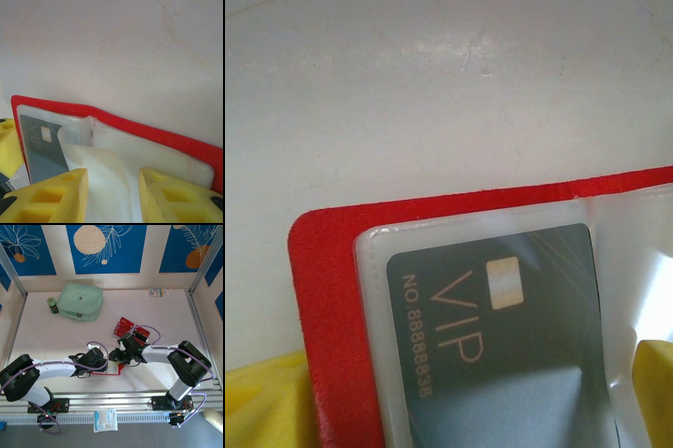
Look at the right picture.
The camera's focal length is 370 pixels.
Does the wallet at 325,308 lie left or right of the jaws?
For the wallet at 325,308, it's left.
